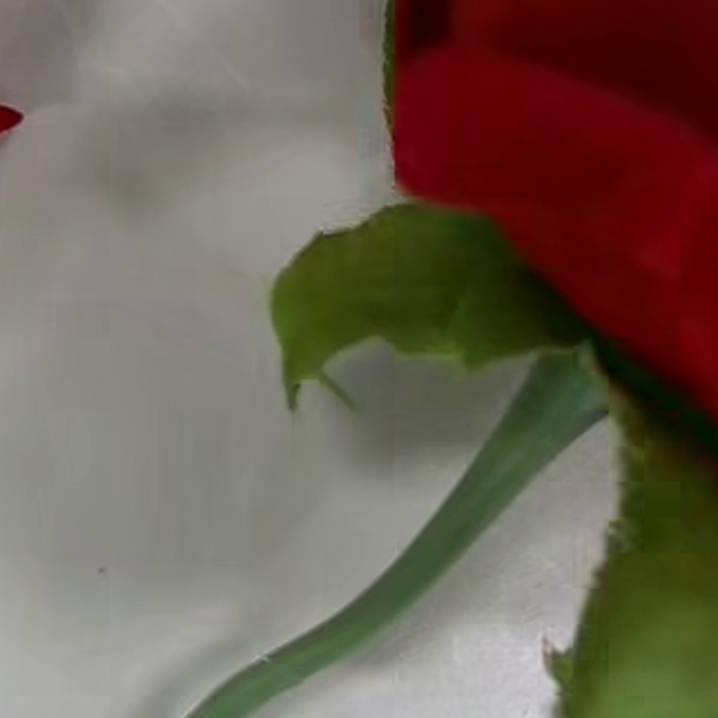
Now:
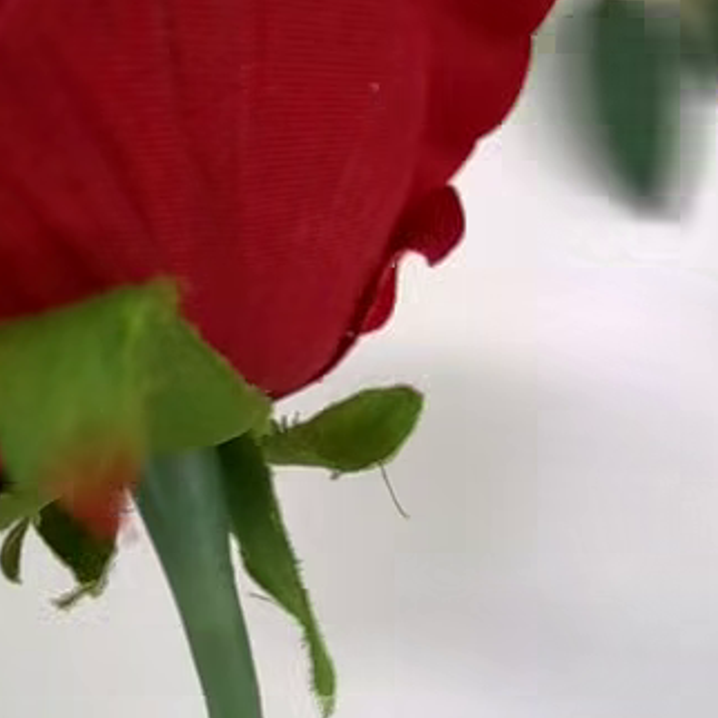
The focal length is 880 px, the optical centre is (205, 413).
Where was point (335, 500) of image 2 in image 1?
out of view
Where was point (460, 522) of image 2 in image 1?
out of view
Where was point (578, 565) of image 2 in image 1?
out of view
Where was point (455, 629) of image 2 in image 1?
out of view
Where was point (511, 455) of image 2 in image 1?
out of view
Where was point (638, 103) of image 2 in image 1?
out of view
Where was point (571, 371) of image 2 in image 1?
out of view
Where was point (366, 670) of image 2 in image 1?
out of view
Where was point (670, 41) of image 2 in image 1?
out of view
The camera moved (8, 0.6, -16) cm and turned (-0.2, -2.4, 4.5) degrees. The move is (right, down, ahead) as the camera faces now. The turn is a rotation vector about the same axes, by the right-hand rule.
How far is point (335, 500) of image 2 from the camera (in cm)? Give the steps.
Same point in image 1: out of view, so can't triangulate
Estimated depth ~ 24.9 cm
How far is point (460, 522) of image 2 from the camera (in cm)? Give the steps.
Same point in image 1: out of view, so can't triangulate
Estimated depth ~ 24.8 cm
